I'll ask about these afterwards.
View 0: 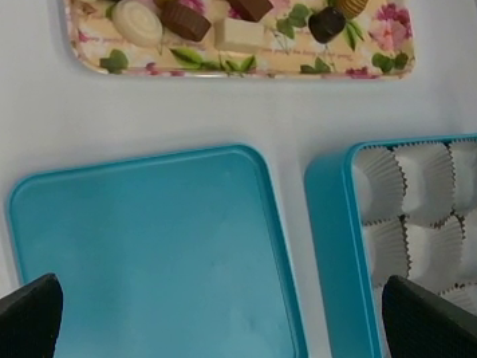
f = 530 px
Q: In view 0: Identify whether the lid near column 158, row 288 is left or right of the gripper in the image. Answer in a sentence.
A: The lid near column 158, row 288 lies to the gripper's left.
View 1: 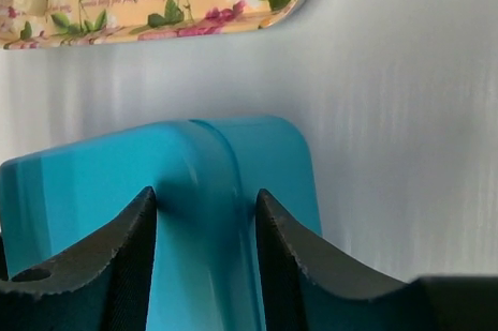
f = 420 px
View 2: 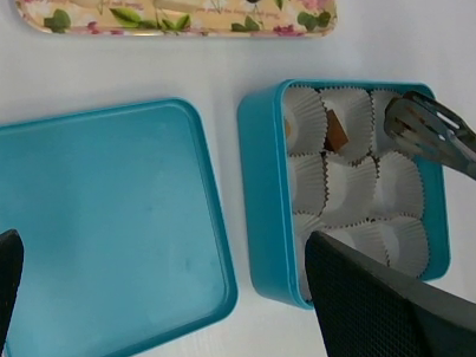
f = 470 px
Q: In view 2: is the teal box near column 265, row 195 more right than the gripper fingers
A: yes
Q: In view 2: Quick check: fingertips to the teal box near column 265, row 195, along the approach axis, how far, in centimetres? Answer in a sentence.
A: The fingertips would come level with the teal box near column 265, row 195 after a forward move of 15.3 centimeters.
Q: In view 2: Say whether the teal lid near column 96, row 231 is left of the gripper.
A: yes
